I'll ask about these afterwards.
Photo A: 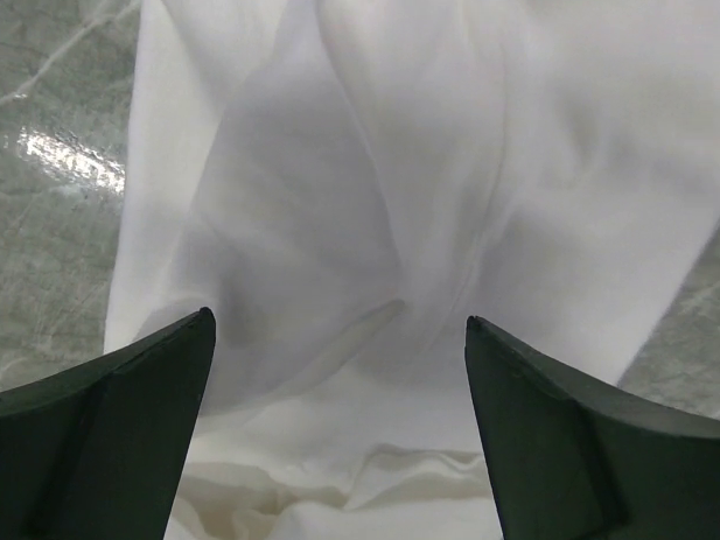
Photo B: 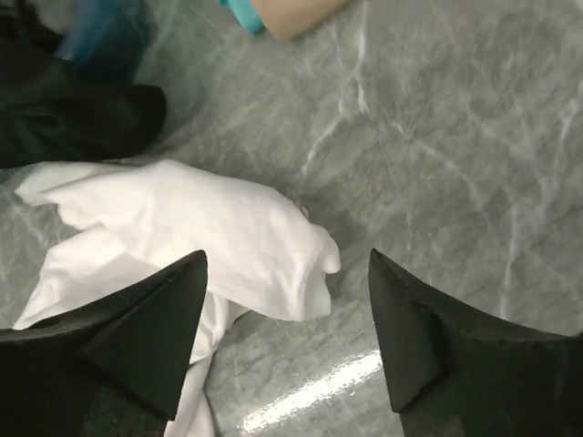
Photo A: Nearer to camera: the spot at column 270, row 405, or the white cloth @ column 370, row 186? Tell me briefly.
The white cloth @ column 370, row 186 is nearer the lens.
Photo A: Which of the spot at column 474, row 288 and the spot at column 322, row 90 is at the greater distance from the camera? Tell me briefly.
The more distant is the spot at column 474, row 288.
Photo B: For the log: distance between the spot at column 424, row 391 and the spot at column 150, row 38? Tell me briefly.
Straight line: 348 millimetres.
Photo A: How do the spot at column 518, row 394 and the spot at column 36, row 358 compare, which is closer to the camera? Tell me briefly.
The spot at column 518, row 394 is closer.
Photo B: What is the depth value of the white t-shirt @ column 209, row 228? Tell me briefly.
That's 235 millimetres.
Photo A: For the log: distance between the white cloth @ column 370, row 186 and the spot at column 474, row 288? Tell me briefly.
I'd say 61 millimetres.
